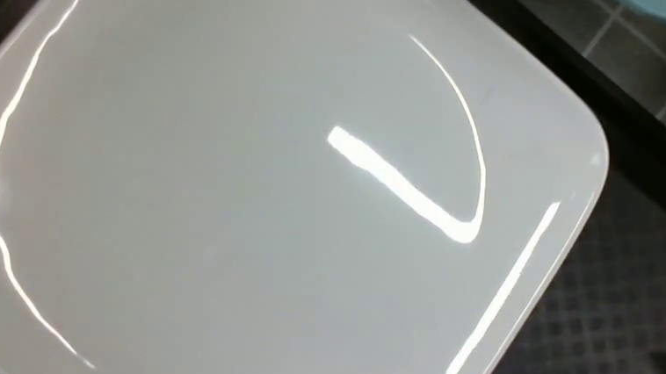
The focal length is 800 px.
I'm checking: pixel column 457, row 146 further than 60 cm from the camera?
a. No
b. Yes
a.
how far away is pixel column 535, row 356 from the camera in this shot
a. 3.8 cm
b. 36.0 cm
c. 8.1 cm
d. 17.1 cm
b.
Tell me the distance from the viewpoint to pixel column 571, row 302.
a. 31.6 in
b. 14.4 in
b.
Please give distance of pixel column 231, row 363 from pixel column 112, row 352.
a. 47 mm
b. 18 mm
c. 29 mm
a.
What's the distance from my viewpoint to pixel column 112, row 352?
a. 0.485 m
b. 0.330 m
b.
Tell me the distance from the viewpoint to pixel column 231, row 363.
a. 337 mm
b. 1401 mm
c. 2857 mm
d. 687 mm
a.
